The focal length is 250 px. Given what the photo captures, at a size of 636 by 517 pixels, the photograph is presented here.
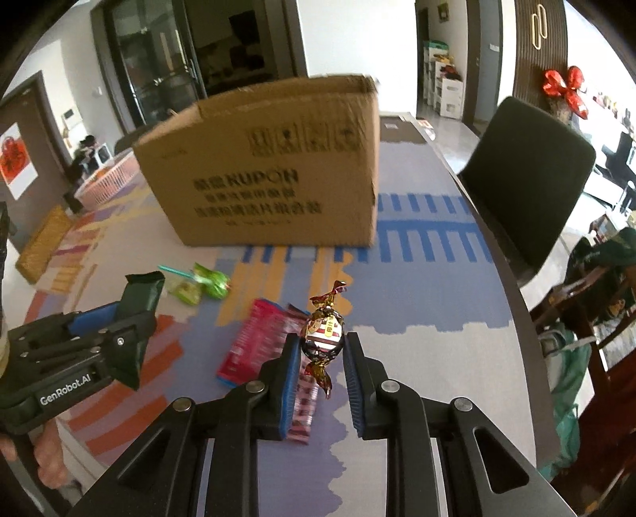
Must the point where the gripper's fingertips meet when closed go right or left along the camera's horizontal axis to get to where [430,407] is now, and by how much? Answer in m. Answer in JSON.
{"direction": "right", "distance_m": 0.035}

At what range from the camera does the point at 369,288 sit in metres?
0.217

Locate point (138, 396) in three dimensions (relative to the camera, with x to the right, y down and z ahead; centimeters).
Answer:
(-17.8, 11.9, 16.7)

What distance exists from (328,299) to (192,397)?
151mm

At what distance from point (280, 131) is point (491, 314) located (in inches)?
9.14

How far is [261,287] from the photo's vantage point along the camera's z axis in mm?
231

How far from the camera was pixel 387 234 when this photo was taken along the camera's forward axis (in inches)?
10.04

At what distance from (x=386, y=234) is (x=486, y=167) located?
587 millimetres

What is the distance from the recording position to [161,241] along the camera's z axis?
30.3cm

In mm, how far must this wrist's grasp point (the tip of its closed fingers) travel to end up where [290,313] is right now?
59

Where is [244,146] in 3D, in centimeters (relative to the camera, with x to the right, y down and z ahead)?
(-5.9, -9.8, 16.5)

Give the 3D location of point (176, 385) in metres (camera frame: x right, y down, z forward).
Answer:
(-0.130, 0.100, 0.175)

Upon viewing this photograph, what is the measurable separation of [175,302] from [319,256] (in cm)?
16.4

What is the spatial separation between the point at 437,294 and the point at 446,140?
2.675 m

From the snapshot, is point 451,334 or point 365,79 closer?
point 451,334

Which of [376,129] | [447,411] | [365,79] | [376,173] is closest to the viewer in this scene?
[447,411]

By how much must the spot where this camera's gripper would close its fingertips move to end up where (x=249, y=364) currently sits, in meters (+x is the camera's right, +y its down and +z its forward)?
(-0.054, 0.030, 0.039)

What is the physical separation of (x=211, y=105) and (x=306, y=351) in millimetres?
332

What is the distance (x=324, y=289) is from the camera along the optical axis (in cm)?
22.2

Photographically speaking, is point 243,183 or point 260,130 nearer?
point 260,130

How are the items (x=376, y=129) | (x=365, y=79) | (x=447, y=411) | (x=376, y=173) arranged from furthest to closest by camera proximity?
(x=365, y=79)
(x=376, y=173)
(x=376, y=129)
(x=447, y=411)

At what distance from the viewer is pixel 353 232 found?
227mm

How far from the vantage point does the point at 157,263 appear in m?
0.275

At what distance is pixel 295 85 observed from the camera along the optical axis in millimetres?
229

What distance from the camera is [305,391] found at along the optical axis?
160 millimetres

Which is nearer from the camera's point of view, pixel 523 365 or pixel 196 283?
pixel 523 365

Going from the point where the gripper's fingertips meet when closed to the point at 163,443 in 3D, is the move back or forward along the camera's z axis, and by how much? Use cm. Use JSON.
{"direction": "back", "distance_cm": 8.1}
